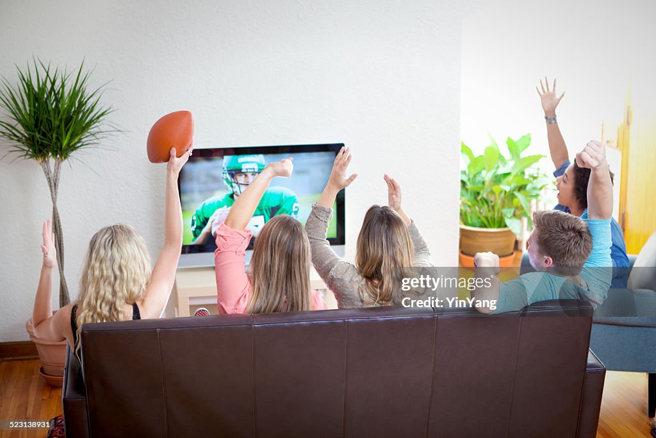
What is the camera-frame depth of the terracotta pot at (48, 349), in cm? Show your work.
Edges: (30, 319), (51, 385)
Real size across the view ~ 35.1 cm
Size in pixels = sqrt((51 - 30)**2 + (385 - 319)**2) = 69 px
Focal length ~ 620 px
Distance = focal length * real size / size in pixels = 620 * 35.1 / 69 = 315.4 cm
